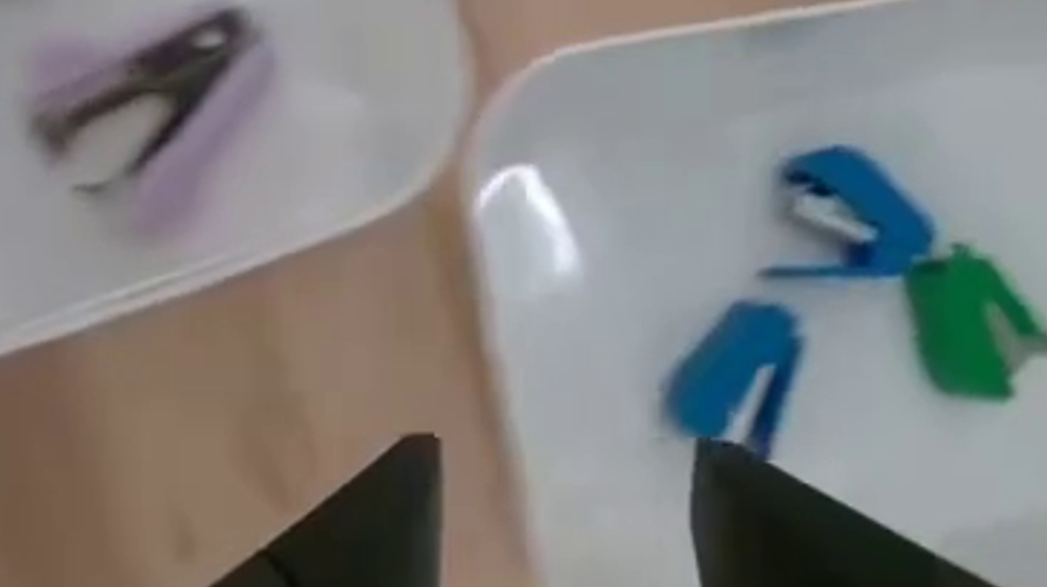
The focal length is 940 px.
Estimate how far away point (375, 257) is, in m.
0.236
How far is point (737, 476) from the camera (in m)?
0.092
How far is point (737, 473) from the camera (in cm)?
9.2
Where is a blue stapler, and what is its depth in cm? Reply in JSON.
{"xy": [847, 199], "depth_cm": 22.9}
